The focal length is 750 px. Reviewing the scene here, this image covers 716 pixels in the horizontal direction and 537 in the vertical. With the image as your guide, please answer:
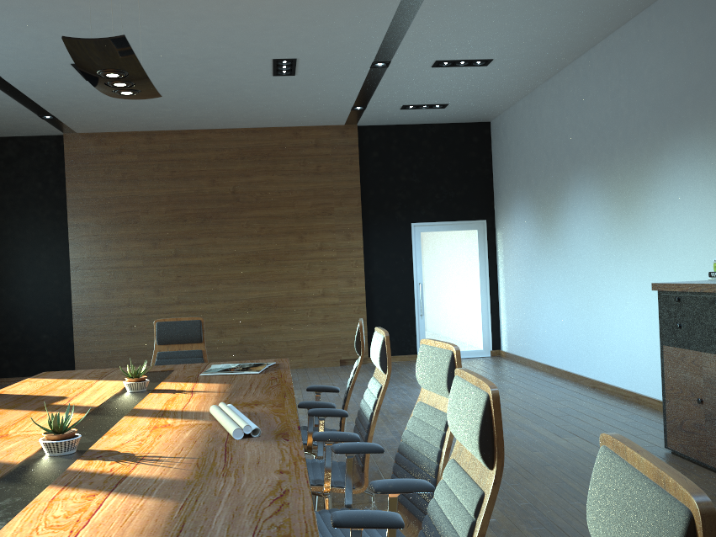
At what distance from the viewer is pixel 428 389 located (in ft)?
9.85

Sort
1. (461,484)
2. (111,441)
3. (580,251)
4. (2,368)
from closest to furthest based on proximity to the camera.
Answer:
(461,484)
(111,441)
(580,251)
(2,368)

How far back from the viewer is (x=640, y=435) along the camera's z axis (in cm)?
602

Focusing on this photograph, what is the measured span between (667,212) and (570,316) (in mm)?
2526

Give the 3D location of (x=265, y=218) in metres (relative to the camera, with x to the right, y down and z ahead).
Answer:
(-1.42, -0.76, 11.38)

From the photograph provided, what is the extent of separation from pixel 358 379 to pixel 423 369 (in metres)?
7.04

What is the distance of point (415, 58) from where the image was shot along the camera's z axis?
8.16m

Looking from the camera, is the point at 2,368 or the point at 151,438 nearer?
the point at 151,438

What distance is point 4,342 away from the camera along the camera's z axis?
36.1 feet

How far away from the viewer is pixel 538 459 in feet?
17.8

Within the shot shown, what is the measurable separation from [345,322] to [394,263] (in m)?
1.21

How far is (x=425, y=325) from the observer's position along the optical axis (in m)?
11.8

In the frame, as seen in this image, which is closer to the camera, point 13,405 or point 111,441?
point 111,441

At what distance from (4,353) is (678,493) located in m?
11.6

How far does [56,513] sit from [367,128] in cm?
1016

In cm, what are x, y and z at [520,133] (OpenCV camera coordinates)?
(227, -189, 1053)

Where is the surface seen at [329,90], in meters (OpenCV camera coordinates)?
(-0.36, -2.22, 9.35)

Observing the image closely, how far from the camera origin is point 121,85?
13.7ft

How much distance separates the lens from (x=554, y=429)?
6.37 m

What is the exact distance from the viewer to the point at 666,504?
95 centimetres

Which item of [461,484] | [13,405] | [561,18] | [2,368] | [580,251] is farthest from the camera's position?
[2,368]

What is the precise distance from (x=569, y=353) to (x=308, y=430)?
5634 mm

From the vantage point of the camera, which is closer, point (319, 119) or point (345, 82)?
point (345, 82)
